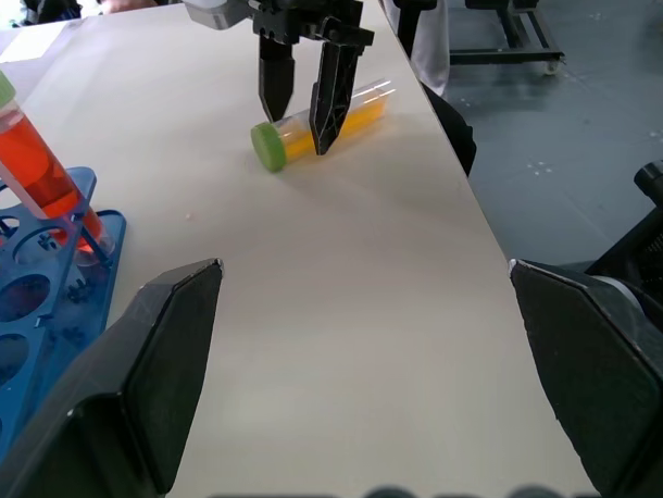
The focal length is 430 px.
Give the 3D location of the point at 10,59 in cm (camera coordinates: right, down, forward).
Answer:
(-42.2, -25.0, 55.9)

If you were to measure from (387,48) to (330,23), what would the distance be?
22.2 centimetres

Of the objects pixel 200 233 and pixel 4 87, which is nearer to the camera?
pixel 4 87

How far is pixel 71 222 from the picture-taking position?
0.242m

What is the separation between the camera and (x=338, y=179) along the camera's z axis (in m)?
0.310

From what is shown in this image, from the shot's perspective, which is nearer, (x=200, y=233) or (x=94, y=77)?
(x=200, y=233)

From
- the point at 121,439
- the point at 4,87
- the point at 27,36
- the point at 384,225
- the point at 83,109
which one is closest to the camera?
the point at 121,439

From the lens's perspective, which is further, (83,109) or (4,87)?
(83,109)

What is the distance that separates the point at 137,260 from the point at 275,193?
0.340 ft

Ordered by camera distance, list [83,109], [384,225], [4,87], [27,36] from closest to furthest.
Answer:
[4,87], [384,225], [83,109], [27,36]

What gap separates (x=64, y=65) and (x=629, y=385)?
64.1cm

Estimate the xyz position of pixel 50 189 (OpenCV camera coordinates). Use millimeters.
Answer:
(-155, -33, 235)

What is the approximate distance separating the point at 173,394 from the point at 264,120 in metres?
0.334

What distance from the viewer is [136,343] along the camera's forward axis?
6.4 cm

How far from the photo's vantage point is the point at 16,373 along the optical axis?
189 mm

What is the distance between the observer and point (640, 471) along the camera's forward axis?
0.061m

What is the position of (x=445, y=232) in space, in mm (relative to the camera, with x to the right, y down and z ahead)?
(71, -10, 265)

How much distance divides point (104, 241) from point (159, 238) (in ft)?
0.114

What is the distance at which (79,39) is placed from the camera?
0.576 m

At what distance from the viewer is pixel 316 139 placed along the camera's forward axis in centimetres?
30.7

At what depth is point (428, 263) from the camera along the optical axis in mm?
249

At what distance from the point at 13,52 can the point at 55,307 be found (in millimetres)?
560

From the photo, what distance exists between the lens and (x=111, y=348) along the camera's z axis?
0.063 metres
